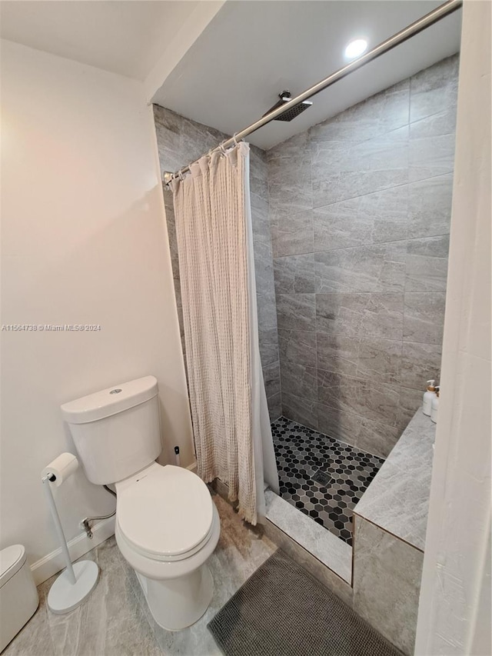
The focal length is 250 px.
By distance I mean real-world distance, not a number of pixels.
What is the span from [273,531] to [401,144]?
2152 millimetres

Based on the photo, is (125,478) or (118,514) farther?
(125,478)

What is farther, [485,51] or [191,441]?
[191,441]

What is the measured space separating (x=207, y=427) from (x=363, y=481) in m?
1.05

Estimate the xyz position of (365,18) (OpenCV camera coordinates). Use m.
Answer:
(0.47, -1.21, 0.99)

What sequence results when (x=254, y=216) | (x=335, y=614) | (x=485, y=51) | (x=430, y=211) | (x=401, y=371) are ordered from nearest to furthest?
(x=485, y=51) → (x=335, y=614) → (x=430, y=211) → (x=401, y=371) → (x=254, y=216)

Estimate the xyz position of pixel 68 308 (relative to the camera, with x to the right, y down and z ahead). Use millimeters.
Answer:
(-844, -95, 1193)

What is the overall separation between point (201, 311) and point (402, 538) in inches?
48.2

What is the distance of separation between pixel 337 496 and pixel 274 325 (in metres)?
1.25

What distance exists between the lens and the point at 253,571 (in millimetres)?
1176

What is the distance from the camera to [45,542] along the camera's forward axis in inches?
47.4

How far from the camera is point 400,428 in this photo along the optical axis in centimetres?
163

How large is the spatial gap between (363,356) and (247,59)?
1.70 metres

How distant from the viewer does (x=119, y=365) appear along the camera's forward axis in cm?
136

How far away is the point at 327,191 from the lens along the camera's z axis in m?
1.67

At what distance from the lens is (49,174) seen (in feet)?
3.66

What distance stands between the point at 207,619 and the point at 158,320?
1367mm

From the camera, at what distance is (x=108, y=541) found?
4.52ft

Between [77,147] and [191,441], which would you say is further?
[191,441]

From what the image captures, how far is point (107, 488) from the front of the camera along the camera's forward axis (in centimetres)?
135

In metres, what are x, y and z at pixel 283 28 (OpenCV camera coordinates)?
(0.15, -1.18, 0.99)

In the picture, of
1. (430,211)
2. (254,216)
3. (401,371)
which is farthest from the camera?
(254,216)

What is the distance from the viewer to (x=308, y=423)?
213cm
